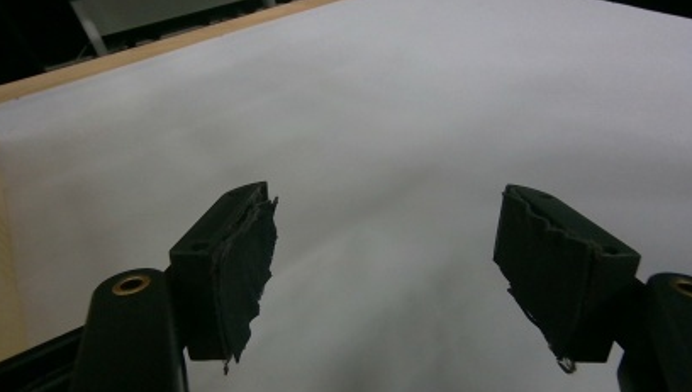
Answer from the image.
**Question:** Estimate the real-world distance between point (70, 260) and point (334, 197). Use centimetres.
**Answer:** 15.2 centimeters

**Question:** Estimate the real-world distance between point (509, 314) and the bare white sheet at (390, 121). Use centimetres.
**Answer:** 17.0 centimeters

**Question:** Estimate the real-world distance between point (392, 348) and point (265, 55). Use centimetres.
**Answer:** 32.7 centimeters

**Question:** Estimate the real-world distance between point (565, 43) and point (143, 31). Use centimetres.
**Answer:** 168.2 centimeters

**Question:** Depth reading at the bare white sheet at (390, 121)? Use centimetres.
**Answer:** 29.0 centimeters

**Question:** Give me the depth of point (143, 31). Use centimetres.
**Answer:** 155.4 centimeters

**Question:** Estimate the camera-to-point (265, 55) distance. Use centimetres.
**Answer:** 38.6 centimeters

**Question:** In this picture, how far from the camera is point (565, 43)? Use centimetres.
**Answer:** 38.3 centimeters

